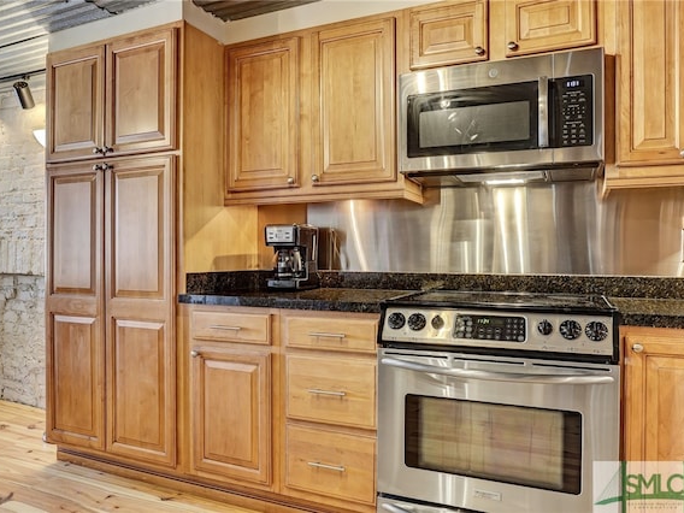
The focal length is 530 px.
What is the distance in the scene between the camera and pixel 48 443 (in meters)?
3.11

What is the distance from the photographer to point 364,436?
2159 millimetres

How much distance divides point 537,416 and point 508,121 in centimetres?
116

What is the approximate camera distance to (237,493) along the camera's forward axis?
246cm

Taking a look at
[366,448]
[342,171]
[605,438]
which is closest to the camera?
[605,438]

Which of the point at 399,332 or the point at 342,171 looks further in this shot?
the point at 342,171

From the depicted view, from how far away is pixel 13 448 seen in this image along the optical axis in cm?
314

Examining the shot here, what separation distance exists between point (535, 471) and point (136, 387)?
1.90 meters

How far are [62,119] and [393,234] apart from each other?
1946 mm

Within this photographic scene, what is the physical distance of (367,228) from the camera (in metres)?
2.89

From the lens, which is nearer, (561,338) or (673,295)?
(561,338)

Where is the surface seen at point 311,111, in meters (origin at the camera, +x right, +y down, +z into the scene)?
(-0.15, -0.73, 2.64)

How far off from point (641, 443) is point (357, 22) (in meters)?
2.13

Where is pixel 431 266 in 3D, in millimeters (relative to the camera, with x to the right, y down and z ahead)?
(467, 53, 2756)

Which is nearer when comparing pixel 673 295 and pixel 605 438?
pixel 605 438

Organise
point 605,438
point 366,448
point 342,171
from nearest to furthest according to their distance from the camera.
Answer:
point 605,438 < point 366,448 < point 342,171

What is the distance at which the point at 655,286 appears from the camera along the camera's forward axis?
235 cm

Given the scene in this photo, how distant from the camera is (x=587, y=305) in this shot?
1940 mm

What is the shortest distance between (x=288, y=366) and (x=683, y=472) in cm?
149

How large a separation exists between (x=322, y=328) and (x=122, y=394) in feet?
4.02

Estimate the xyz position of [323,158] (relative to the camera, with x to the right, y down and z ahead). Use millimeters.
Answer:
(-93, -486, 2606)

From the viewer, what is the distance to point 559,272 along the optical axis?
252cm

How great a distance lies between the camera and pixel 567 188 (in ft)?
8.23
